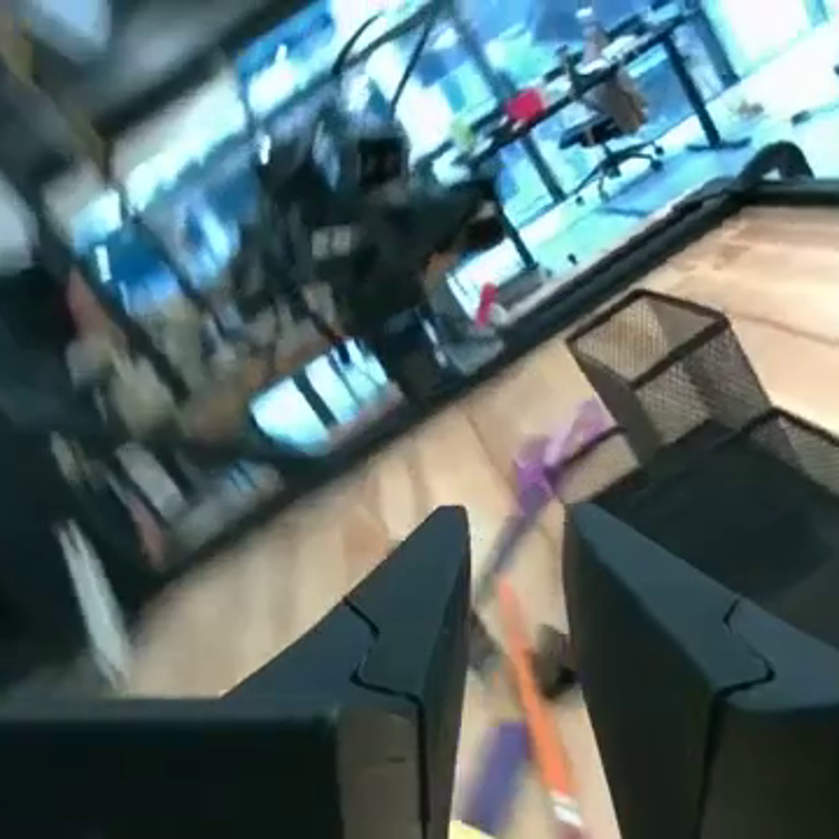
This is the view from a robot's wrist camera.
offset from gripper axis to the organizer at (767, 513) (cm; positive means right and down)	(13, 11)
